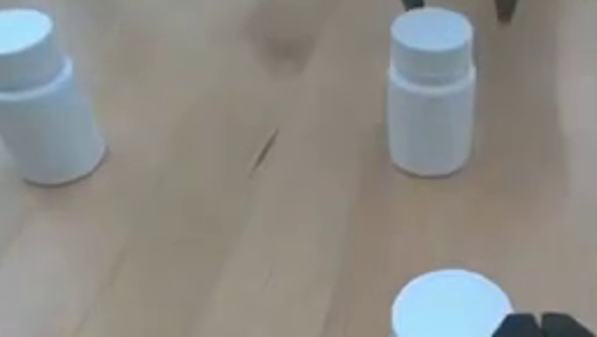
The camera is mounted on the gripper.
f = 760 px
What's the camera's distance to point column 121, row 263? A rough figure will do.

34 centimetres.

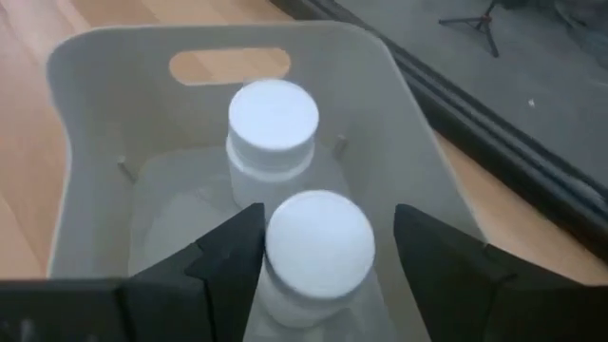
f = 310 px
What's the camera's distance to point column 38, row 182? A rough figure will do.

17 centimetres.

